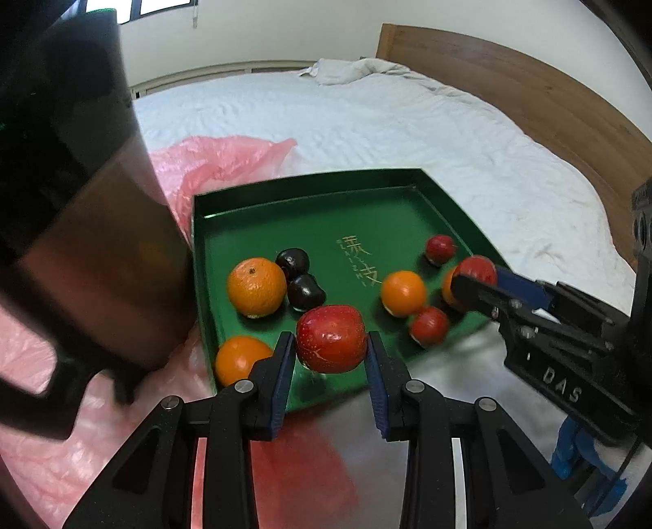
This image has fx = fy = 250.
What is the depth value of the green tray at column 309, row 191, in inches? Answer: 11.0 in
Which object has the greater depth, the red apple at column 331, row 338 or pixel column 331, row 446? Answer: pixel column 331, row 446
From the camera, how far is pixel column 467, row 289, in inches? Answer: 5.3 in
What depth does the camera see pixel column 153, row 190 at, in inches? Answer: 4.4 in
